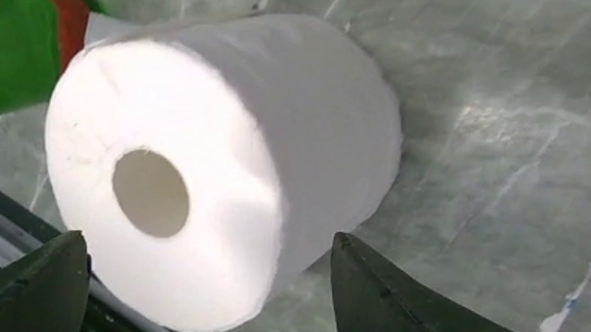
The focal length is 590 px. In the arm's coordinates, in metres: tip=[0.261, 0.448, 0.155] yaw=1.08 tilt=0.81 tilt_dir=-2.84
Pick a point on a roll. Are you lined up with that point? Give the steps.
Roll: pixel (214, 148)
Spot straight below the gripper: (302, 193)
Error right in the image ~ -0.025 m
Error up in the image ~ 0.014 m
Image right, in the arm's axes = (cos(yaw), sin(yaw)) = (cos(1.08), sin(1.08)) = (0.471, 0.882)
Image up, in the arm's axes = (-sin(yaw), cos(yaw)) = (-0.882, 0.471)
Move = error right * image right + error up * image up = -0.025 * (0.471, 0.882) + 0.014 * (-0.882, 0.471) = (-0.024, -0.015) m
Goal = tip + move = (0.261, 0.448) + (-0.024, -0.015) = (0.237, 0.433) m
Length of the move = sqrt((-0.024)**2 + (-0.015)**2) = 0.028 m
Lined up (within 0.02 m)? 0.028 >= 0.02, so no
